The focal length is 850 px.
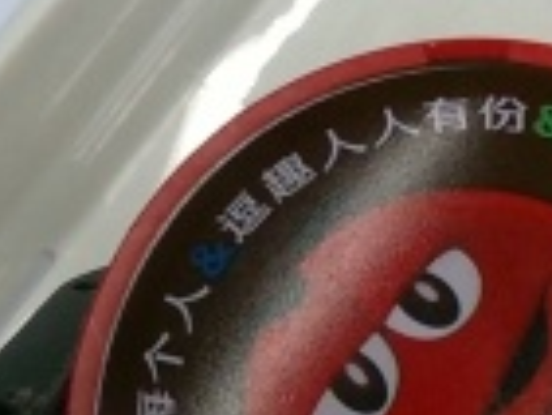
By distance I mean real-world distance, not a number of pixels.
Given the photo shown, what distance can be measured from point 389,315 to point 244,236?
0.045 feet

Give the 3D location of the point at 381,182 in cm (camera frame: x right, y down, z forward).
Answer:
(0.9, -0.2, 7.0)

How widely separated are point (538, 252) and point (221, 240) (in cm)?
2.6

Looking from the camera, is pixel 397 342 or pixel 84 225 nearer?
pixel 397 342

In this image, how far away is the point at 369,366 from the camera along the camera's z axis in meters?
0.068

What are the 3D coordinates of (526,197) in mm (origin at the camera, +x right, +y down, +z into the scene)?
(21, -1, 68)

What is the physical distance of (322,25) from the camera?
18.6cm

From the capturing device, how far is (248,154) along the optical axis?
0.236 feet

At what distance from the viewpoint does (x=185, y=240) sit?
72 millimetres

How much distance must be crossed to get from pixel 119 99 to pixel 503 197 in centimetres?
12.8

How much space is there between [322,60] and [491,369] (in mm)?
125

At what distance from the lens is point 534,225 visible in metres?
0.068

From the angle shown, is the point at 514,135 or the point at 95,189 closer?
the point at 514,135

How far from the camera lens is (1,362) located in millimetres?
81

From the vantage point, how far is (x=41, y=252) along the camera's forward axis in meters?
0.179

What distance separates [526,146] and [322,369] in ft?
0.082

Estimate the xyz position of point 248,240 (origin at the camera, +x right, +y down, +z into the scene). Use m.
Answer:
(-0.002, 0.003, 0.071)

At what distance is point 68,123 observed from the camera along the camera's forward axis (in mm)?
176

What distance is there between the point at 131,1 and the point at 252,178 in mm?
109

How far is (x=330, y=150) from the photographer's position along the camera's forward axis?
0.071 meters
